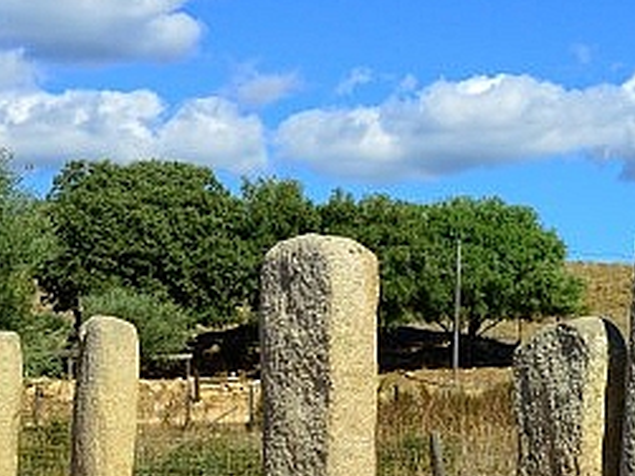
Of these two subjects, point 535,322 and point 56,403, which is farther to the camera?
point 535,322

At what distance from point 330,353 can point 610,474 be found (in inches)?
100

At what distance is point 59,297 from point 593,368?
1821 inches

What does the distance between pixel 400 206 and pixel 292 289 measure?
147ft

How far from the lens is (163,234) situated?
180 ft

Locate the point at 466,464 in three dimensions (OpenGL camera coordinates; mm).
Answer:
(2202, -3345, -26164)

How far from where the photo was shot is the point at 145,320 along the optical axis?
4854 cm

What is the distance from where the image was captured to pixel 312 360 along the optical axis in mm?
12556

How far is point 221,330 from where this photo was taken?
57157mm

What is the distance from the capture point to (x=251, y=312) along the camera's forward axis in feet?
187

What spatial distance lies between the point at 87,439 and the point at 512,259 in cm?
4055

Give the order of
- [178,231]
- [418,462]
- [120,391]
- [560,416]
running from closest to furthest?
[560,416] < [120,391] < [418,462] < [178,231]

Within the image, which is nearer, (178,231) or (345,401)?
(345,401)

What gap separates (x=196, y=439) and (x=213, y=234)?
2702 cm

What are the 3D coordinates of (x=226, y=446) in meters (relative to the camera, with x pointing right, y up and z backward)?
(-1.41, -3.23, -27.63)

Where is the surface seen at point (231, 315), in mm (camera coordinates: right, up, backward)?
(-2635, -2374, -54952)

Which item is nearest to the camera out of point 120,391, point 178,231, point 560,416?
point 560,416

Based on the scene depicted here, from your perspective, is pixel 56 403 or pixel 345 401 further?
pixel 56 403

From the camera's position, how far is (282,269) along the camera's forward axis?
13.0 meters

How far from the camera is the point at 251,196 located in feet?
192

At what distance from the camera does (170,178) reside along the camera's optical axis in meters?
58.7

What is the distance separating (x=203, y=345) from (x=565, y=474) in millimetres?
45052

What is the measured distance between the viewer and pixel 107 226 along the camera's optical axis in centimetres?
5520
